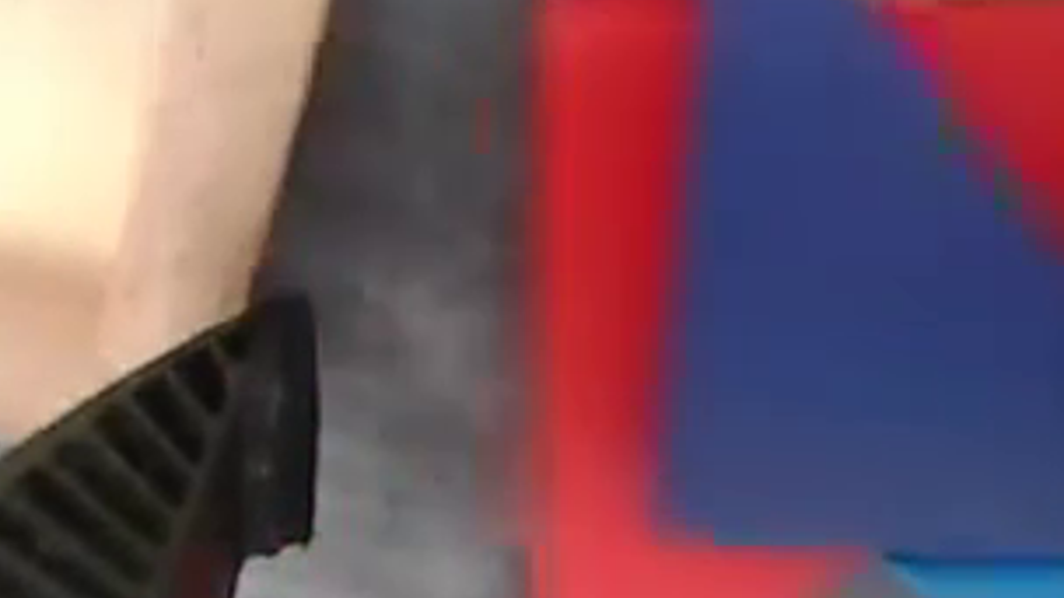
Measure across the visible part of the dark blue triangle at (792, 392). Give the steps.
Real size ≈ 3.1 cm
Opposite edges: (668, 499), (1012, 206)
Size in the image = sqrt((1012 - 668)^2 + (499 - 206)^2) = 452 px
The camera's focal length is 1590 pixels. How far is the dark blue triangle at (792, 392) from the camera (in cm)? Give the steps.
Distance = focal length * real size / size in the image = 1590 * 3.1 / 452 = 10.9 cm
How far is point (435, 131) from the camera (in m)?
0.119
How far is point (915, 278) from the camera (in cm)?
10.5
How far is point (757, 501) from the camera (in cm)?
11.1
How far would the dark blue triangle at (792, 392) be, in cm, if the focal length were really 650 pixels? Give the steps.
Distance = focal length * real size / size in the image = 650 * 3.1 / 452 = 4.5 cm
